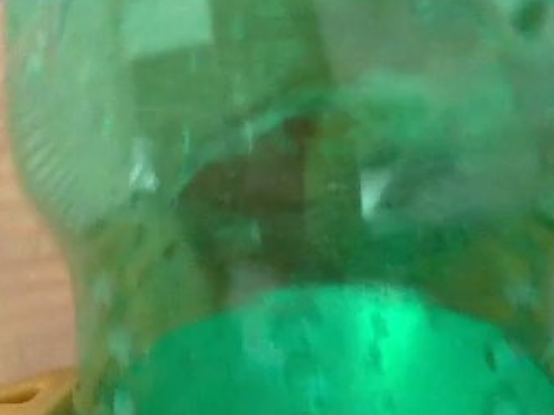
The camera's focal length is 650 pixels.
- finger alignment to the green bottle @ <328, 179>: 0.0 cm left, then 4.0 cm up
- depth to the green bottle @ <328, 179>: 6.7 cm
